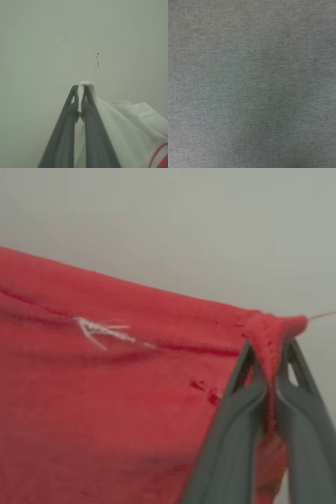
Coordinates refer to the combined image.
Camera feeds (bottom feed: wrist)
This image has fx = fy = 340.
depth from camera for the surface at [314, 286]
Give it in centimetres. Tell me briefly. From the viewpoint of this photo, the surface at [314, 286] is 25.9 centimetres away.
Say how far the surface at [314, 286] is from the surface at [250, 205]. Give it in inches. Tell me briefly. The surface at [250, 205] lies at a distance from the surface at [314, 286] of about 3.3 inches.
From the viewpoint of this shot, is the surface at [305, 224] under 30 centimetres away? yes
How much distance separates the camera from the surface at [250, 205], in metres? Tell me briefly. The camera sees the surface at [250, 205] at a depth of 0.253 metres.
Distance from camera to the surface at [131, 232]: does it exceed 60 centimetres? no
